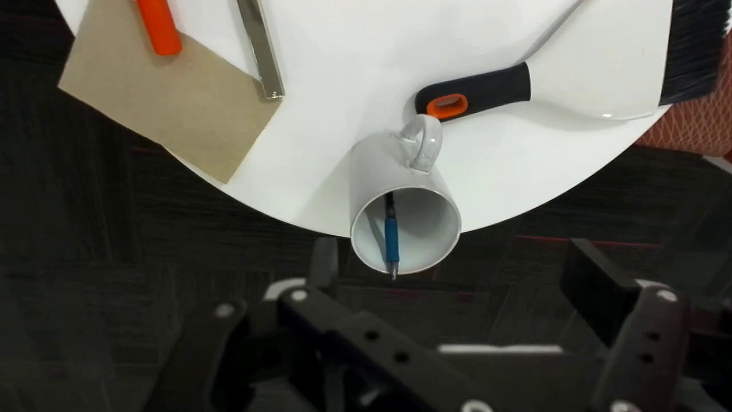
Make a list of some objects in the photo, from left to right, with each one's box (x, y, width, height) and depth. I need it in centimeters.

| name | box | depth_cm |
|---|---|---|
| brown sandpaper sheet | [59, 0, 221, 183] | 39.1 |
| orange marker | [137, 0, 45, 56] | 34.1 |
| white mug | [350, 114, 111, 160] | 37.7 |
| blue pen | [384, 192, 16, 88] | 34.9 |
| white brush | [415, 0, 315, 121] | 39.2 |

